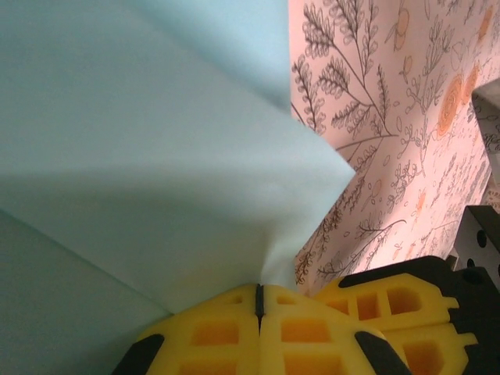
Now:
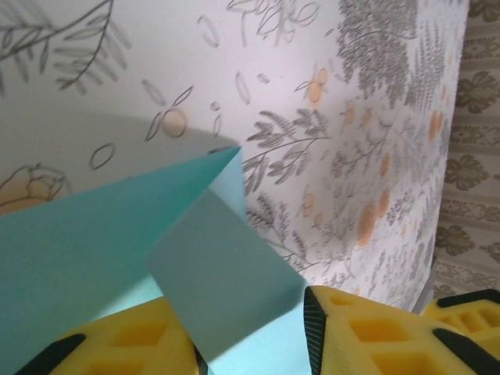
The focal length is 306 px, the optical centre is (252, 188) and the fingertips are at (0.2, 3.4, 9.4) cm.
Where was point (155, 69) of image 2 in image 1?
out of view
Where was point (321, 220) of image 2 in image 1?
[410, 69]
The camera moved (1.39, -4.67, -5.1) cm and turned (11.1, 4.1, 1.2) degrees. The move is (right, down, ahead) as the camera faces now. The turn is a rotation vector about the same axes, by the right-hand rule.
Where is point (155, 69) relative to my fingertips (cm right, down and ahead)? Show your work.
In image 1: out of view, so can't triangulate
Depth ≈ 9.2 cm
Right of the camera = (x - centre x) × depth / focal length = (155 - 252) × 9.2 / 306 = -2.9 cm
Down from the camera = (y - centre y) × depth / focal length = (69 - 188) × 9.2 / 306 = -3.6 cm
From the fingertips = (right, down, depth) - fingertips = (-2.9, -3.6, 9.2) - (0.2, 3.4, 9.4) = (-3.1, -7.0, -0.2) cm
Would closing now pinch that exact spot? no
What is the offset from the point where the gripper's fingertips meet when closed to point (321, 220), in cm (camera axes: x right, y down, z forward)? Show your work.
In image 1: (410, 69)
Lens distortion: small
Without the rotation = (410, 69) rotated by (-11.1, -4.1, -1.2) degrees = (374, 133)
Parallax in y = 133 - 220 = -87 px
Pixels from centre = 133 - 188 = -55 px
Depth = (focal length × move down - pixels from centre × move ahead) / parallax = (306 × (-4.67) - (-55) × (-5.1)) / (-87) = (-1429.02 - 280.5) / (-87) = -1709.52 / (-87) = 19.6 cm
Right of the camera = (x - centre x) × depth / focal length = (321 - 252) × 19.6 / 306 = 4.4 cm
Down from the camera = (y - centre y) × depth / focal length = (220 - 188) × 19.6 / 306 = 2.0 cm
From the fingertips = (right, down, depth) - fingertips = (4.4, 2.0, 19.6) - (0.2, 3.4, 9.4) = (4.2, -1.4, 10.2) cm
Would closing now pinch that exact spot? no
